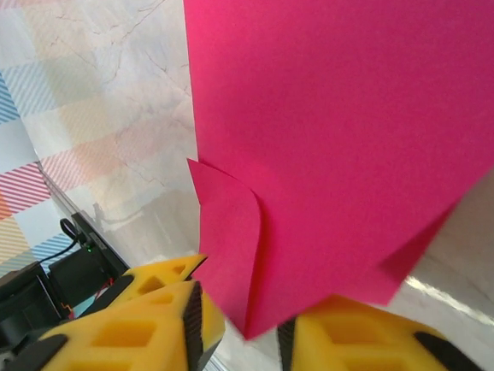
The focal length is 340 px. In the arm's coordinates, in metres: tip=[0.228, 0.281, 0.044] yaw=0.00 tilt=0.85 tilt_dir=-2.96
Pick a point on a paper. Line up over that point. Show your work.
Paper: pixel (351, 86)
Where the gripper would land: (285, 261)
Offset right in the image ≈ 0.006 m
Offset up in the image ≈ 0.054 m
Image right, in the arm's axes = (cos(yaw), sin(yaw)) = (cos(0.00), sin(0.00)) = (1.000, 0.000)
Image up, in the arm's axes = (-sin(yaw), cos(yaw)) = (0.000, 1.000)
Move = offset right × image right + offset up × image up = 0.006 × (1.000, 0.000) + 0.054 × (0.000, 1.000) = (0.006, 0.054) m
Goal = tip + move = (0.228, 0.281) + (0.006, 0.054) = (0.234, 0.335) m
Length of the move = √(0.006² + 0.054²) = 0.054 m
Lined up before moving (within 0.02 m)? 0.054 ≥ 0.02, so no
